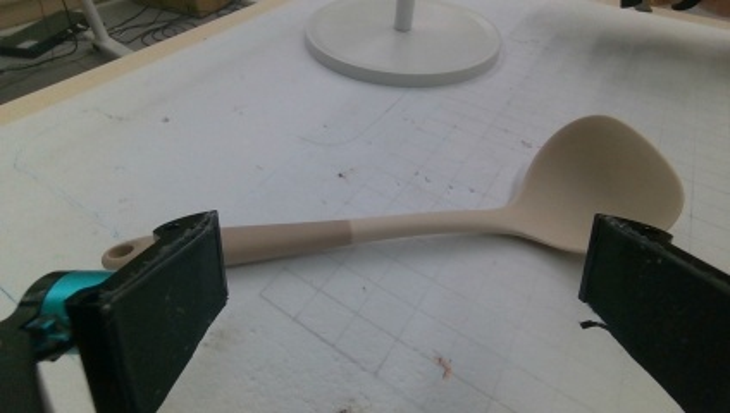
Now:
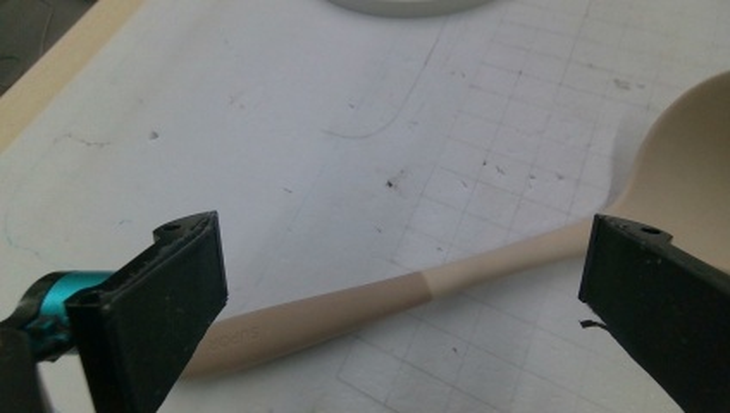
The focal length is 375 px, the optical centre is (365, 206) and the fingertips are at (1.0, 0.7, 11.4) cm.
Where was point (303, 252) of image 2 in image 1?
[259, 207]
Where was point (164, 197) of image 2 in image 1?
[159, 157]
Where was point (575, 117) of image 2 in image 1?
[490, 157]
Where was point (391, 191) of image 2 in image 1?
[340, 180]
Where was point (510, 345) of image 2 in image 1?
[410, 291]
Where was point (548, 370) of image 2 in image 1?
[437, 312]
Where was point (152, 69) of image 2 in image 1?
[180, 82]
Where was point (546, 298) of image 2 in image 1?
[445, 262]
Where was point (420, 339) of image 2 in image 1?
[337, 277]
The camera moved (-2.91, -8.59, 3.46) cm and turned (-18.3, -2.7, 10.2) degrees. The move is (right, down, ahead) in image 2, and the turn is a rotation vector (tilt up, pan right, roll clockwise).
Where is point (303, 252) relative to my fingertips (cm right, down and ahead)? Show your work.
Same point in image 1: (259, 207)
Lens distortion: small
Without the rotation = (259, 207) rotated by (18.3, 2.7, -10.2) degrees = (265, 103)
Disparity in y = 103 - 252 = -149 px
Pixels from centre = 103 - 206 = -103 px
Depth = (focal length * move down - pixels from centre * move ahead) / disparity = (375 * (-8.59) - (-103) * 3.46) / (-149) = (-3221.25 - (-356.38)) / (-149) = -2864.87 / (-149) = 19.2 cm
Right of the camera = (x - centre x) * depth / focal length = (303 - 365) * 19.2 / 375 = -3.2 cm
Down from the camera = (y - centre y) * depth / focal length = (252 - 206) * 19.2 / 375 = 2.4 cm
From the fingertips = (right, down, depth) - fingertips = (-3.2, 2.4, 19.2) - (1.0, 0.7, 11.4) = (-4.2, 1.7, 7.8) cm
If I closed now, would that point be between the fingertips? no
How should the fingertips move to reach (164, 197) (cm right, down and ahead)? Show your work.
Same point in image 1: (159, 157)
Lens distortion: small
Without the rotation = (159, 157) rotated by (18.3, 2.7, -10.2) degrees = (149, 69)
Disparity in y = 69 - 197 = -128 px
Pixels from centre = 69 - 206 = -137 px
Depth = (focal length * move down - pixels from centre * move ahead) / disparity = (375 * (-8.59) - (-137) * 3.46) / (-128) = (-3221.25 - (-474.02)) / (-128) = -2747.23 / (-128) = 21.5 cm
Right of the camera = (x - centre x) * depth / focal length = (164 - 365) * 21.5 / 375 = -11.5 cm
Down from the camera = (y - centre y) * depth / focal length = (197 - 206) * 21.5 / 375 = -0.5 cm
From the fingertips = (right, down, depth) - fingertips = (-11.5, -0.5, 21.5) - (1.0, 0.7, 11.4) = (-12.5, -1.2, 10.1) cm
If I closed now, would that point be between the fingertips? no
